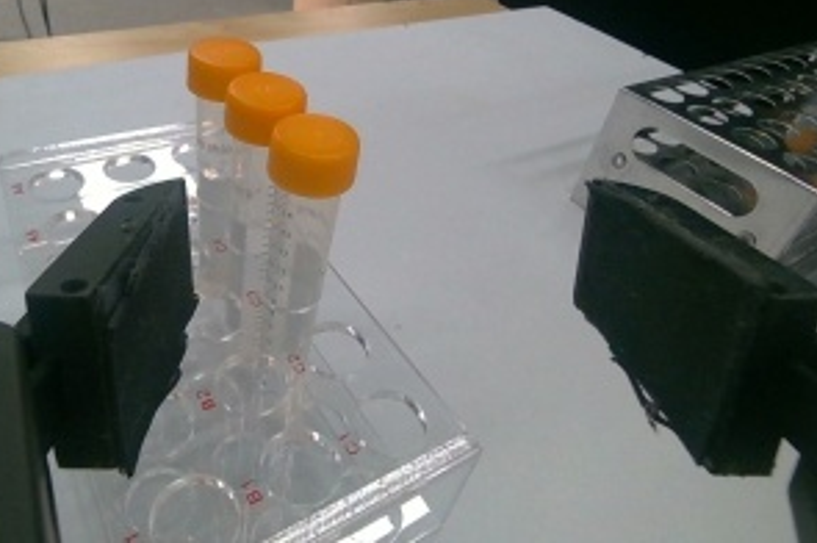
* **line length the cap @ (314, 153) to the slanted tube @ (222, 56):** 5.3 cm
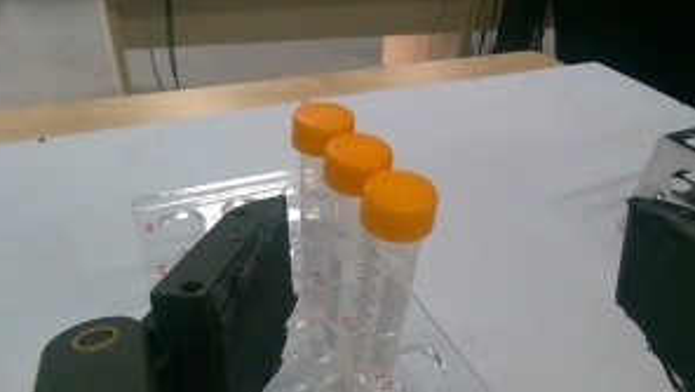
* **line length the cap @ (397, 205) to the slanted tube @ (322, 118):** 5.3 cm
